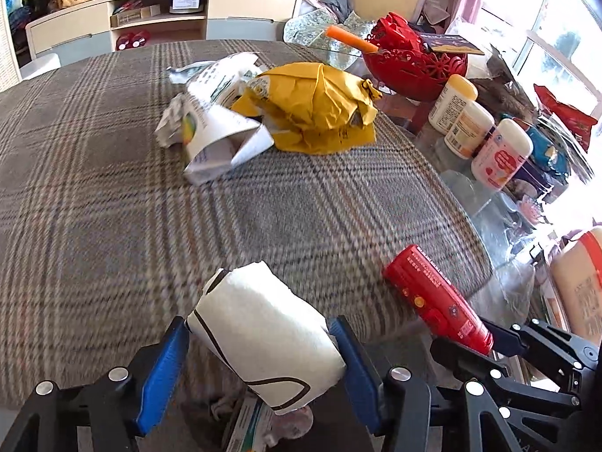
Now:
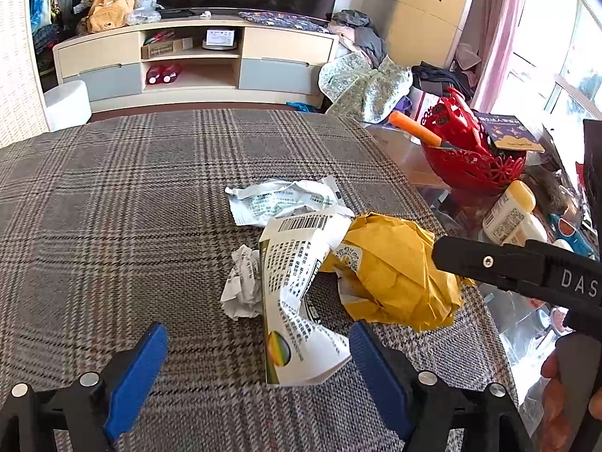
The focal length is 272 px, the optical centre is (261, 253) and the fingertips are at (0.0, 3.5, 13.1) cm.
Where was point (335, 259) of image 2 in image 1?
[250, 90]
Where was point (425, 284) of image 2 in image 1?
[319, 79]
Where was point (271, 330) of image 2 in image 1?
[184, 118]
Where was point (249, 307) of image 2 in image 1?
[178, 133]
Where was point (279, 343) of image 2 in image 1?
[188, 122]
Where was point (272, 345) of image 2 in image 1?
[184, 127]
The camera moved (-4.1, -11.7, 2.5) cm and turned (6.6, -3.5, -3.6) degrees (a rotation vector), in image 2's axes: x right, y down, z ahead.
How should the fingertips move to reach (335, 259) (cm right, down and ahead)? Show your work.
Same point in image 1: (250, 90)
Lens distortion: too large to triangulate
Estimated depth ≈ 19.1 cm
Right of the camera = (x − centre x) × depth / focal length = (335 − 261) × 19.1 / 272 = 5.2 cm
Down from the camera = (y − centre y) × depth / focal length = (259 − 253) × 19.1 / 272 = 0.4 cm
From the fingertips = (right, down, depth) − fingertips = (5.2, 0.4, 19.1) − (0.0, 3.5, 13.1) = (5.2, -3.1, 6.0) cm
If I closed now, would that point be between the fingertips? no
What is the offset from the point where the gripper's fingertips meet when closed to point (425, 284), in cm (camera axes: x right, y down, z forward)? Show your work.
Same point in image 1: (319, 79)
Lens distortion: too large to triangulate
Estimated depth ≈ 13.9 cm
Right of the camera ≈ 9.7 cm
Down from the camera ≈ 1.9 cm
From the fingertips = (right, down, depth) − fingertips = (9.7, 1.9, 13.9) − (0.0, 3.5, 13.1) = (9.7, -1.6, 0.8) cm
If I closed now, would that point be between the fingertips? no
